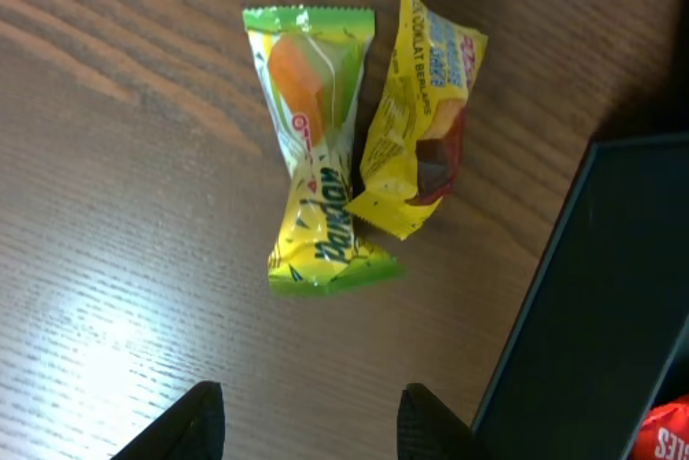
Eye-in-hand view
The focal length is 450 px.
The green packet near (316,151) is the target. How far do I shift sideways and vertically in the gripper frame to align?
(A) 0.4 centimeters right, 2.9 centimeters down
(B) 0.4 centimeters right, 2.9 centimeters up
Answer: (B) 0.4 centimeters right, 2.9 centimeters up
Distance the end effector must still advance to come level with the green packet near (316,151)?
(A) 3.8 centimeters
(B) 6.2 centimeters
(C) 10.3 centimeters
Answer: (C) 10.3 centimeters
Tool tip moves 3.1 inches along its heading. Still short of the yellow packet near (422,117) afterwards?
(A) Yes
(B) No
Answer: (A) Yes
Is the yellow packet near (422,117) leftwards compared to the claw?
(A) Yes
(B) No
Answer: (B) No
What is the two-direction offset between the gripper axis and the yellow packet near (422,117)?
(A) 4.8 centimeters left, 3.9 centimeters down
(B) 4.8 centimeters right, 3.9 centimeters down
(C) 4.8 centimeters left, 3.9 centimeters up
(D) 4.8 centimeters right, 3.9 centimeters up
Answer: (D) 4.8 centimeters right, 3.9 centimeters up
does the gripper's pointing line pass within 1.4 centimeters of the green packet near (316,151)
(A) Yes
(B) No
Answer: (B) No
